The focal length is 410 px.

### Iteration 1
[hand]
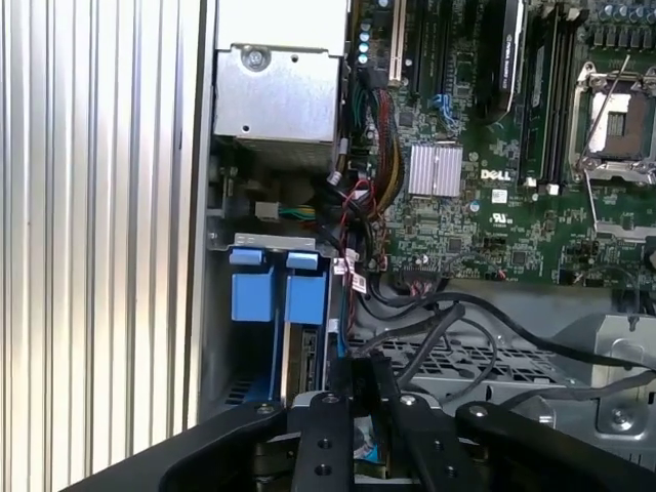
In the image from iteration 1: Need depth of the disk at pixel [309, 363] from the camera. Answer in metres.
0.230 m or so.

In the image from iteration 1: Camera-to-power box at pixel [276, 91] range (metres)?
Roughly 0.207 m.


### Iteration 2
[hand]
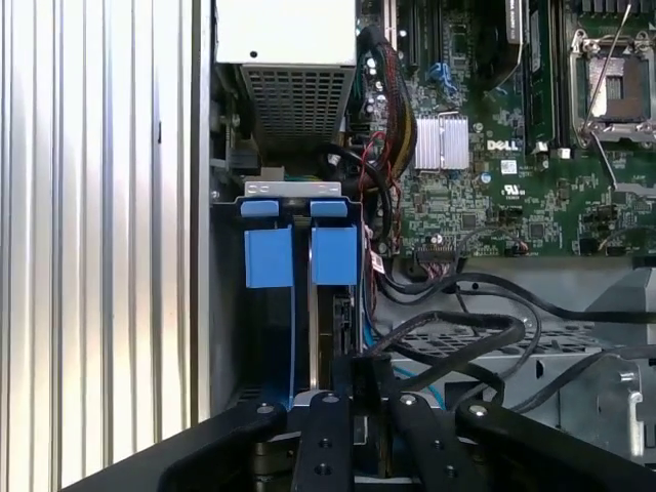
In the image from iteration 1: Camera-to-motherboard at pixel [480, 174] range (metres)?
0.351 m from the camera.

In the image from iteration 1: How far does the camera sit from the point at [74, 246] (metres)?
The point at [74, 246] sits about 0.369 m away.


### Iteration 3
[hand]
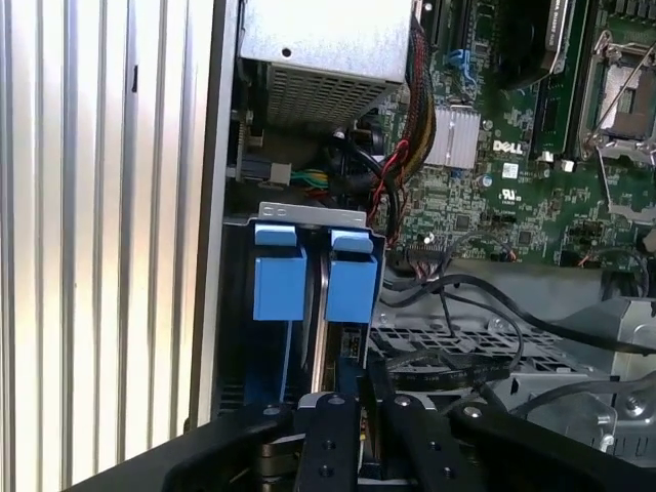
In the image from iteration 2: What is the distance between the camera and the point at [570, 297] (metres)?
0.346 m or so.

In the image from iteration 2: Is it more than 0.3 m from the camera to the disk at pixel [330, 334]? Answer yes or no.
no

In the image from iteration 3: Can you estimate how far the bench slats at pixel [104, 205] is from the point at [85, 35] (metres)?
Straight line: 0.115 m.

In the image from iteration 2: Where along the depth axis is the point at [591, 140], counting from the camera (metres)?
About 0.339 m.

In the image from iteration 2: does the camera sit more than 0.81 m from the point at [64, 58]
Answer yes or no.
no

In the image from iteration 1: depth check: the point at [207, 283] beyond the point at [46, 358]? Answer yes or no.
no

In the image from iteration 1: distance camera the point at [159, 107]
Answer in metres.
Estimated at 0.368 m.

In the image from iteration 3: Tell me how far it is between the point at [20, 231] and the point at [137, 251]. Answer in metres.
Somewhere around 0.077 m.

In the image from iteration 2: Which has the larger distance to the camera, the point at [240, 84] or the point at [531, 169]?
The point at [531, 169] is the farther one.

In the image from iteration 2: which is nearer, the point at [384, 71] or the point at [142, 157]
It's the point at [384, 71].

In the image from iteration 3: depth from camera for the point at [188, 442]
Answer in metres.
0.092 m, roughly.

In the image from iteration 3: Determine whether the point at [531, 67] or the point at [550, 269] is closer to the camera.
The point at [531, 67] is nearer.

